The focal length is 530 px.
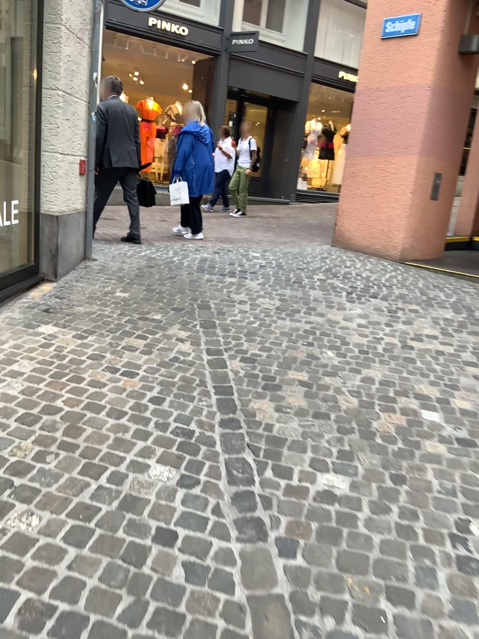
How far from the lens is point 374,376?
3135mm

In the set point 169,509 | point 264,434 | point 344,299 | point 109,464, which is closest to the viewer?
point 169,509

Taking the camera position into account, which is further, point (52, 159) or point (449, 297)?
point (449, 297)

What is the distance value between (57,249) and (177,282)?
101cm

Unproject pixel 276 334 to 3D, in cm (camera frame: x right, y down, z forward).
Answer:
(26, 15, 366)

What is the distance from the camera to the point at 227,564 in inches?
67.7

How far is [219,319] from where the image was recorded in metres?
3.86

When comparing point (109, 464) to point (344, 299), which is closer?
point (109, 464)

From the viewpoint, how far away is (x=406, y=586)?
1.69 meters

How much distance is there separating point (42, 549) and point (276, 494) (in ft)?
2.85

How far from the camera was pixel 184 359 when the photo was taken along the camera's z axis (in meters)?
3.16

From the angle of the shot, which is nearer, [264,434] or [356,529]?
[356,529]

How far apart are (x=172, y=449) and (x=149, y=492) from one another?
30 cm

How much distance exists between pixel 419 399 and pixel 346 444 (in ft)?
2.25

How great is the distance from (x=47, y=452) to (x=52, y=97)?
9.46ft

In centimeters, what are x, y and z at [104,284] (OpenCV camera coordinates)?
(-108, -23, 431)

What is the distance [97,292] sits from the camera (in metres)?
4.11

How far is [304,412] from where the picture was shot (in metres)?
2.71

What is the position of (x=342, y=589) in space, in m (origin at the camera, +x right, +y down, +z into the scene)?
(0.32, 0.86, 1.67)

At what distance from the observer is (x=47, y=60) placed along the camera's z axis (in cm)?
388

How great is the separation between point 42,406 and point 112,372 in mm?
508

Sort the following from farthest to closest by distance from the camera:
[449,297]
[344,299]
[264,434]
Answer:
[449,297] > [344,299] > [264,434]

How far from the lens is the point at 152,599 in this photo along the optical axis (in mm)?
1548
